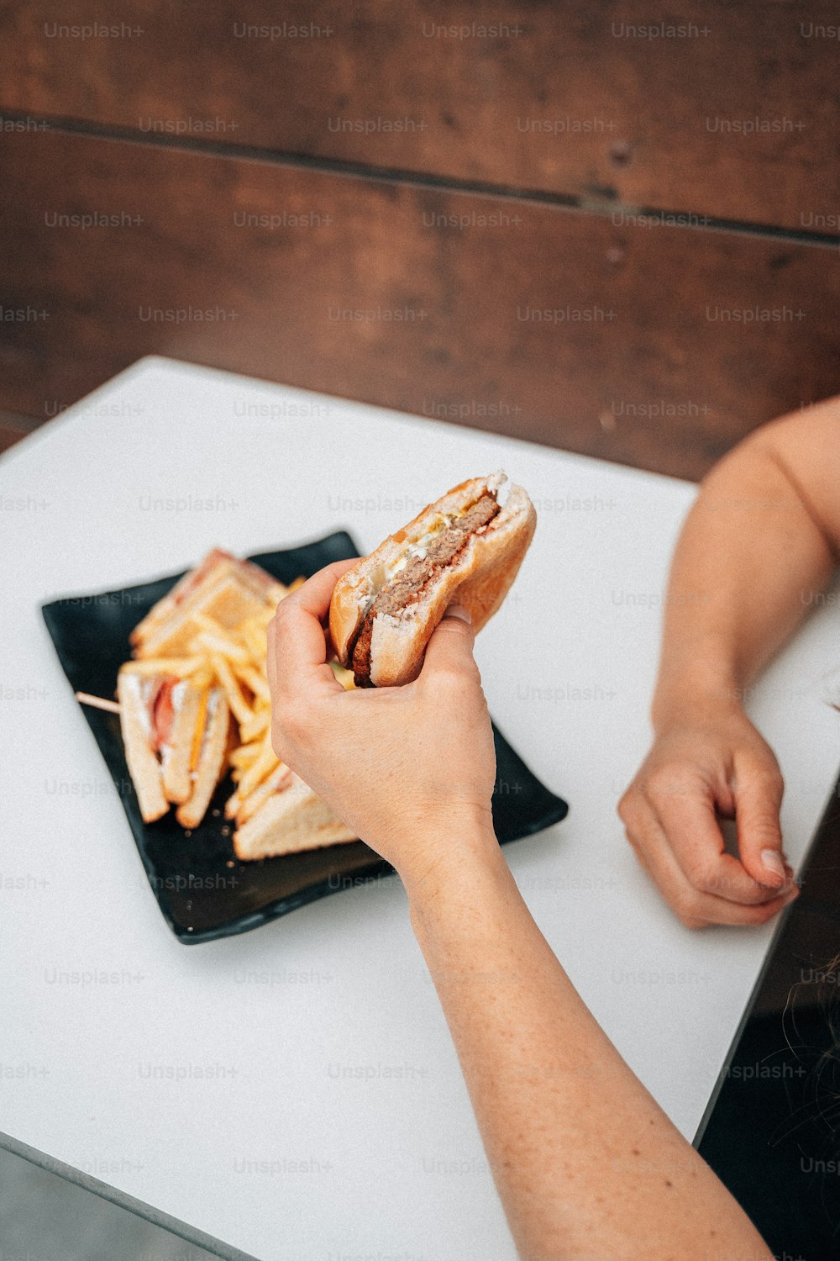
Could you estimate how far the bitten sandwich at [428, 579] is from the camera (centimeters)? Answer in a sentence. The depth is 62.3 centimetres.
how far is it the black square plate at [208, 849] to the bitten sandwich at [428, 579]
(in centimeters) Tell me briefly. About 18.0 centimetres.
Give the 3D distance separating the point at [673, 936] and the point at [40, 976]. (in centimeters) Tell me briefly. approx 29.2 centimetres
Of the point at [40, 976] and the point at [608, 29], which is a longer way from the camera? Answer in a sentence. I think the point at [608, 29].
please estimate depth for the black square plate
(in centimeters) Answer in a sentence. I'd say 69.1 centimetres.
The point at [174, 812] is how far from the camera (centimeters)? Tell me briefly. Approximately 70.7 centimetres.
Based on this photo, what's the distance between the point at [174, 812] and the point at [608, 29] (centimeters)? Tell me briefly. roughly 62.7 centimetres
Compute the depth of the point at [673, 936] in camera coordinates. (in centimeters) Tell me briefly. 66.7 centimetres, roughly.
